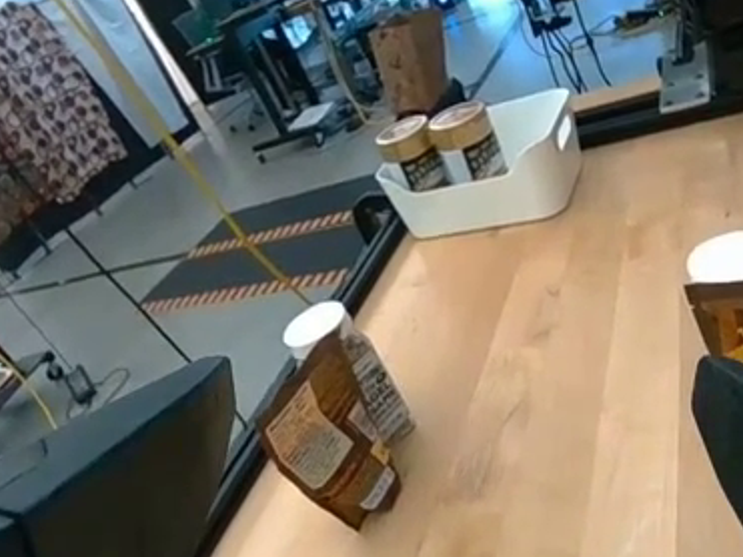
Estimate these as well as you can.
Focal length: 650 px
Query: A hand reaching in from which edge of the photo is more likely to knock the round white lid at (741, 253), right or left?
Options: left | right
Result: right
Query: Reading the camera's view from left to right, is the gripper reached before the round white lid?
Options: yes | no
Result: yes
Query: If a level laser beam moves downward across the image from its top, which of the brown spice packet at (323, 447) or the round white lid does it cross first?
Options: the brown spice packet | the round white lid
Result: the round white lid
Query: From the wrist camera's view, on which side of the gripper, right or left, could another object sit without sharing the brown spice packet at (323, 447)'s side?
Options: left | right
Result: right
